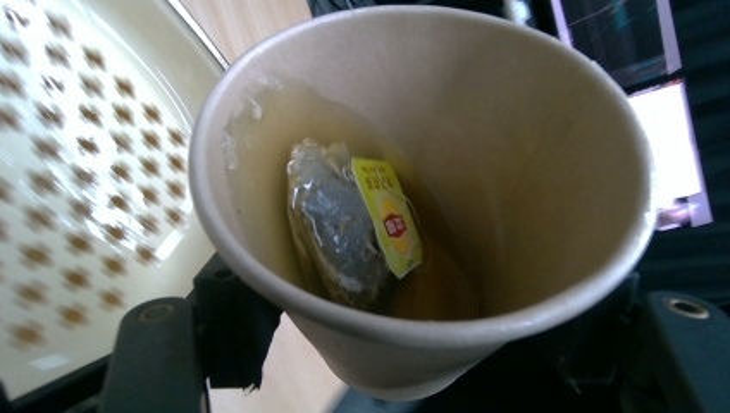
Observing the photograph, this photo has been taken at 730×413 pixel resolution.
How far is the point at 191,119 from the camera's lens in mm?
275

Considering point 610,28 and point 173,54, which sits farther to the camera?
point 610,28

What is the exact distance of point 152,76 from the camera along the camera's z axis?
256 mm

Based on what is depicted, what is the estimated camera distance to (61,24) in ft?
0.71

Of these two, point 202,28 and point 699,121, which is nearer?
point 202,28

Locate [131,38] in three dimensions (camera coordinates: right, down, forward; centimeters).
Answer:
(-15.6, -11.2, 24.8)

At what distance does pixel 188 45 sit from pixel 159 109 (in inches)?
2.48

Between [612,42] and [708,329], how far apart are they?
1.81 meters

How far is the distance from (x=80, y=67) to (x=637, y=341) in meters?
0.29

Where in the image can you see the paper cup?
(431,198)

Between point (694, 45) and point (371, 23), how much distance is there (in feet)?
6.15

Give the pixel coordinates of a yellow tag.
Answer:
(389, 217)

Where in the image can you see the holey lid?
[78,198]

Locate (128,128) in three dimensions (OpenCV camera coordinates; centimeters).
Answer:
(-15.0, -4.9, 23.6)

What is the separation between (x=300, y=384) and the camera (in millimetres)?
321

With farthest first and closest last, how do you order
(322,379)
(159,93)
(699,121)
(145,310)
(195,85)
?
(699,121) → (322,379) → (195,85) → (159,93) → (145,310)

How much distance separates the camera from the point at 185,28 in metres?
0.28

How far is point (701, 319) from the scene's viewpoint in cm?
6.2

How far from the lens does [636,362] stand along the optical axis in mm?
67

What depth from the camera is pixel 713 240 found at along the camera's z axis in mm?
1535
